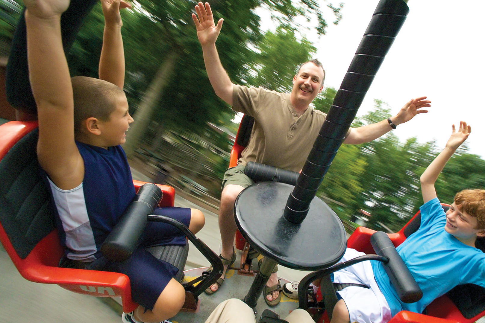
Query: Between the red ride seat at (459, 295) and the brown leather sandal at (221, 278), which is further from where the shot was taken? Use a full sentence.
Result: Checking the brown leather sandal at (221, 278) against the red ride seat at (459, 295), the farther from the camera turns out to be the brown leather sandal.
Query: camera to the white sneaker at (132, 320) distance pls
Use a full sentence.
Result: From where the picture was taken, the white sneaker at (132, 320) is about 109.7cm away.
